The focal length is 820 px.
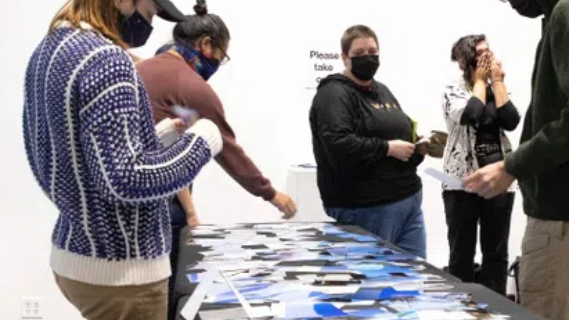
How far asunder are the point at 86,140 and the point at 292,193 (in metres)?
2.67

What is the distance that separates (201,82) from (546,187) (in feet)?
3.23

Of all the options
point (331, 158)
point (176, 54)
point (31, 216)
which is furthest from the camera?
point (31, 216)

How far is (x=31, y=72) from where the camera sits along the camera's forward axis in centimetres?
155

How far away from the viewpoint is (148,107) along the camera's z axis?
1.57 m

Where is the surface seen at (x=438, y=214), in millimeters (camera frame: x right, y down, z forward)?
(841, 296, 4425)

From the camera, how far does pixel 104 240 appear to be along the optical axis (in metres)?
1.56

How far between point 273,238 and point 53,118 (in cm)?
101

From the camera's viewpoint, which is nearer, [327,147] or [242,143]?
[327,147]

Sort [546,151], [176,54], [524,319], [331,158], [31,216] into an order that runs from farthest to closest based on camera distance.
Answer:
1. [31,216]
2. [331,158]
3. [176,54]
4. [546,151]
5. [524,319]

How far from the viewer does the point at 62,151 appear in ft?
4.93

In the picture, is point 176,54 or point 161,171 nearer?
point 161,171

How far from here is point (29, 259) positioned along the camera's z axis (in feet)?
13.9

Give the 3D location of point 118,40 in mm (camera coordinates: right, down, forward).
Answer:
(-314, -229, 1627)

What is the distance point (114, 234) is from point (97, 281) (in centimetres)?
9

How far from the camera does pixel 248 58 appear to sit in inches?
169

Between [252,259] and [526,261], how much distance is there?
0.67 meters

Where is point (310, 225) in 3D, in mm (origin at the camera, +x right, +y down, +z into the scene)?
(89, 213, 2698)

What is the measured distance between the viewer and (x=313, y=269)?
71.9 inches

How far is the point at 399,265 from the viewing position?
185cm

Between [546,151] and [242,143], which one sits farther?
[242,143]

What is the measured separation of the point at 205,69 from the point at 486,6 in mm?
2386

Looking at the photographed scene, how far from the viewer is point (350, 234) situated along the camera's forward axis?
2425 millimetres
